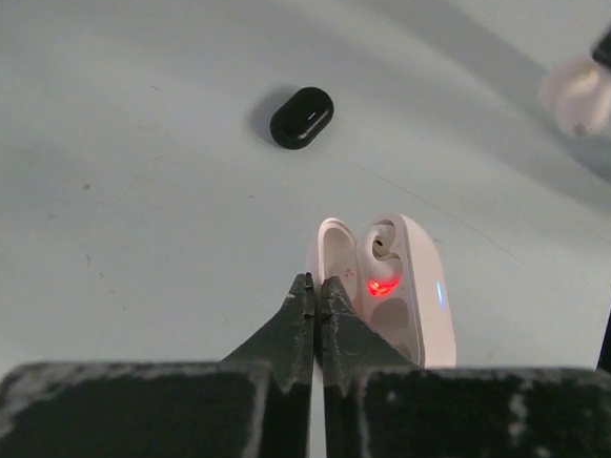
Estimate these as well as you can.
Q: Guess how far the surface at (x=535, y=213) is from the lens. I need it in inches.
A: Approx. 17.1 inches
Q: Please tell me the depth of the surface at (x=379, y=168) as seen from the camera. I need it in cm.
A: Approx. 41.5 centimeters
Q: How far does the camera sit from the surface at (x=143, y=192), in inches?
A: Approx. 14.4 inches
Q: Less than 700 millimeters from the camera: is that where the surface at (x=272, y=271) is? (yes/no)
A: Yes
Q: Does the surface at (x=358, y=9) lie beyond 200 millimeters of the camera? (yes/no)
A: Yes
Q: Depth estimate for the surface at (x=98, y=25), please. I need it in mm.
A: Approx. 406 millimeters
